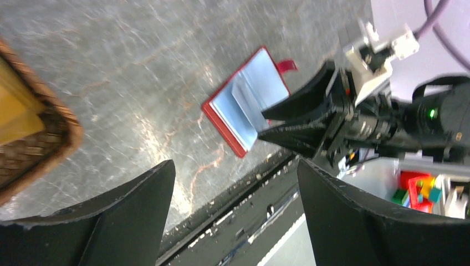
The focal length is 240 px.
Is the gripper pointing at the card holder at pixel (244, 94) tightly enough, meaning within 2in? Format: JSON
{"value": false}

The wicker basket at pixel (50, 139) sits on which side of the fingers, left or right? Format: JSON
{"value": "left"}

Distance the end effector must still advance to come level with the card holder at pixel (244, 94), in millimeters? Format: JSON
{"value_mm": 196}

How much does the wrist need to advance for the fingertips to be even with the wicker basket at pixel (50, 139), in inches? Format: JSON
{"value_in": 2.2}

